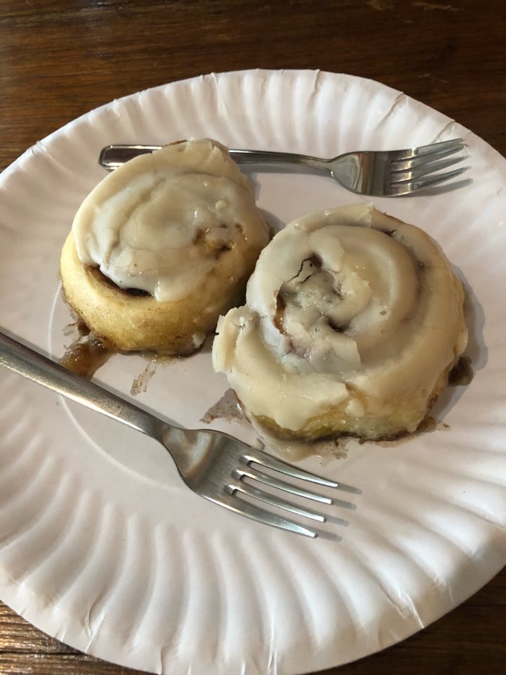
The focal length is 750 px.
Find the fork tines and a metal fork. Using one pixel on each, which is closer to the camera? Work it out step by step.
Fork tines: at (267, 489), depth ≈ 29.2 cm
Metal fork: at (346, 166), depth ≈ 36.1 cm
Compare the depths: 29.2 < 36.1
Closer: fork tines
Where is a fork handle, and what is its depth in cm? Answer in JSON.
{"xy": [239, 156], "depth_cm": 37.2}
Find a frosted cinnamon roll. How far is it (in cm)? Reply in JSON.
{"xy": [343, 328], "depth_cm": 28.7}
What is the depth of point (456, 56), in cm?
41.0
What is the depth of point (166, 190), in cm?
32.1
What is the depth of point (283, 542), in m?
0.28
